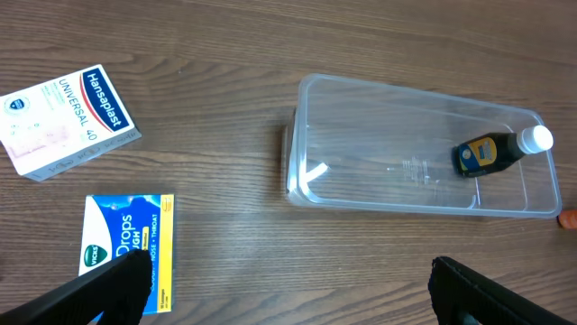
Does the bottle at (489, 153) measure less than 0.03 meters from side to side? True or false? False
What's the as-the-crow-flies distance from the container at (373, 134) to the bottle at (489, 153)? 0.147 meters
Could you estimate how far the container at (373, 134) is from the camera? 0.412 meters
